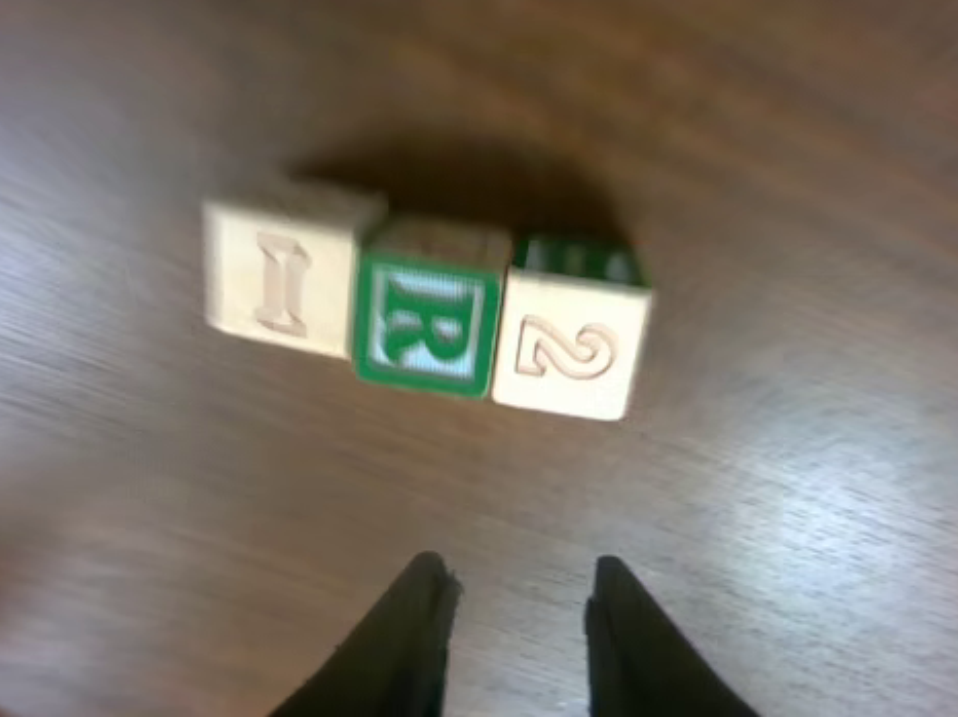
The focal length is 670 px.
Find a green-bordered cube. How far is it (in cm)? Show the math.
Position in the image: (434, 261)
Edge pixels: (358, 295), (498, 315)
Size in the image = √((498 - 358)² + (315 - 295)²) = 141 px
Real size ≈ 2.9 cm
Depth = focal length × real size / size in the image = 670 × 2.9 / 141 = 13.8 cm
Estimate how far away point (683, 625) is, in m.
0.21
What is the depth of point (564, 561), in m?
0.20
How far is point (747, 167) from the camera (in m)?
0.15
